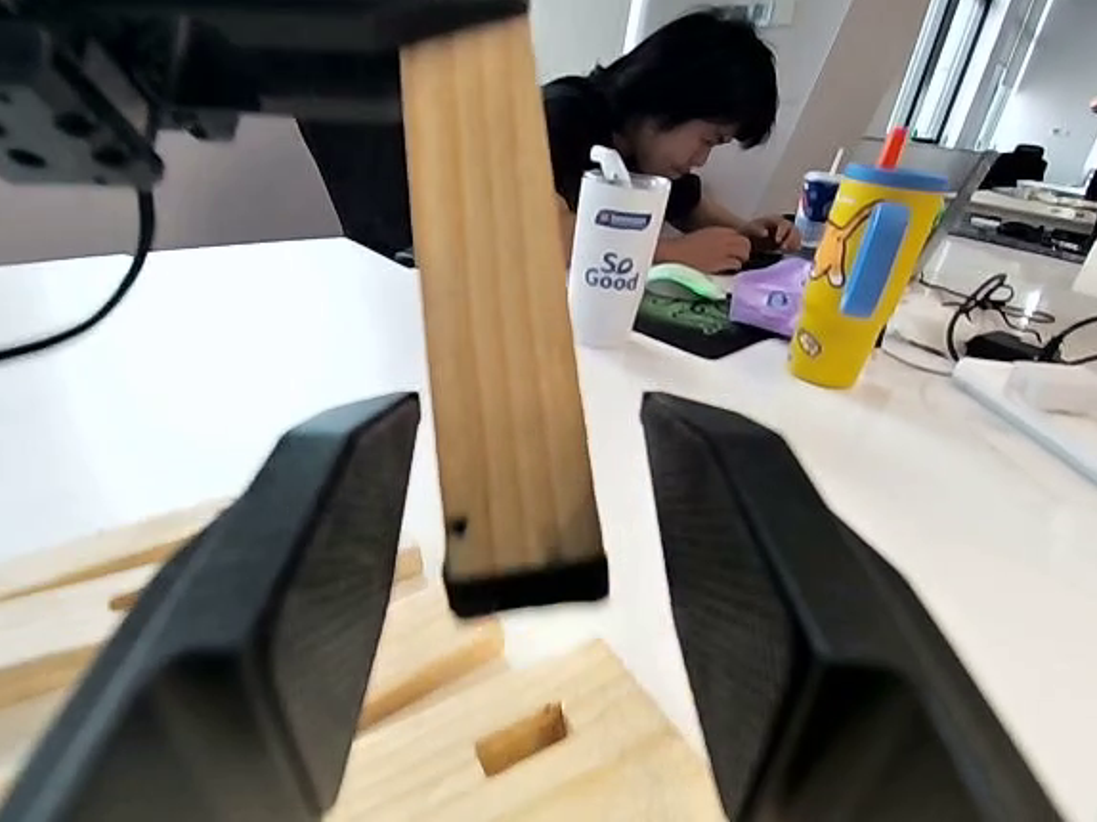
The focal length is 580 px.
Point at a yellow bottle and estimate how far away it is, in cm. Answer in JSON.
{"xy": [853, 270], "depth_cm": 51.9}
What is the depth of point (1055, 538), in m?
0.384
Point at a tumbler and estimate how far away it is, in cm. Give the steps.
Pixel: (620, 257)
Edge pixels: (593, 347), (628, 171)
Size in pixels = √((628 - 593)² + (347 - 171)²) = 179 px
Real size ≈ 17.1 cm
Distance = focal length × real size / size in pixels = 580 × 17.1 / 179 = 55.4 cm
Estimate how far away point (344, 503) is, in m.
0.068
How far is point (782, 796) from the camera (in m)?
0.061
